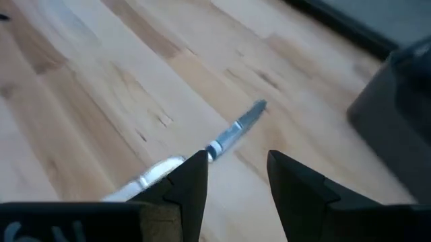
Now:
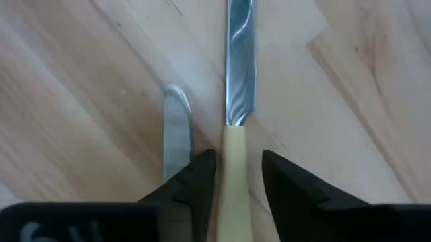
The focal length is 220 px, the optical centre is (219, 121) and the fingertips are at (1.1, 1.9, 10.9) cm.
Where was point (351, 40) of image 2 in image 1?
[260, 145]
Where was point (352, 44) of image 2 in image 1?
[261, 146]
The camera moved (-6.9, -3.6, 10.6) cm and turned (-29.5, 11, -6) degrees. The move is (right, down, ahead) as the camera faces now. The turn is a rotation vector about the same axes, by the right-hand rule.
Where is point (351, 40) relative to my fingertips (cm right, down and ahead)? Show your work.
Match in image 1: (260, 145)
Lens distortion: small
With the camera's turn undone = (260, 145) rotated by (29.5, -11, 6) degrees = (221, 29)
Shift in x = 221 − 351 = -130 px
Pixels from centre = 221 − 219 = 2 px
Depth = (focal length × move right − pixels from centre × move ahead) / shift = (220 × (-6.9) − 2 × 10.6) / (-130) = (-1518 − 21.2) / (-130) = -1539.2 / (-130) = 11.8 cm
Right of the camera = (x − centre x) × depth / focal length = (351 − 219) × 11.8 / 220 = 7.1 cm
Down from the camera = (y − centre y) × depth / focal length = (40 − 121) × 11.8 / 220 = -4.3 cm
Offset = (right, down, depth) − fingertips = (7.1, -4.3, 11.8) − (1.1, 1.9, 10.9) = (6.0, -6.2, 0.9) cm
If I closed now, would that point be between the fingertips? no
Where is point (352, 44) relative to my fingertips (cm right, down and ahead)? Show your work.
Match in image 1: (261, 146)
Lens distortion: small
With the camera's turn undone = (261, 146) rotated by (29.5, -11, 6) degrees = (222, 30)
Shift in x = 222 − 352 = -130 px
Pixels from centre = 222 − 219 = 3 px
Depth = (focal length × move right − pixels from centre × move ahead) / shift = (220 × (-6.9) − 3 × 10.6) / (-130) = (-1518 − 31.8) / (-130) = -1549.8 / (-130) = 11.9 cm
Right of the camera = (x − centre x) × depth / focal length = (352 − 219) × 11.9 / 220 = 7.2 cm
Down from the camera = (y − centre y) × depth / focal length = (44 − 121) × 11.9 / 220 = -4.2 cm
Offset = (right, down, depth) − fingertips = (7.2, -4.2, 11.9) − (1.1, 1.9, 10.9) = (6.1, -6.1, 1.0) cm
If I closed now, would that point be between the fingertips? no
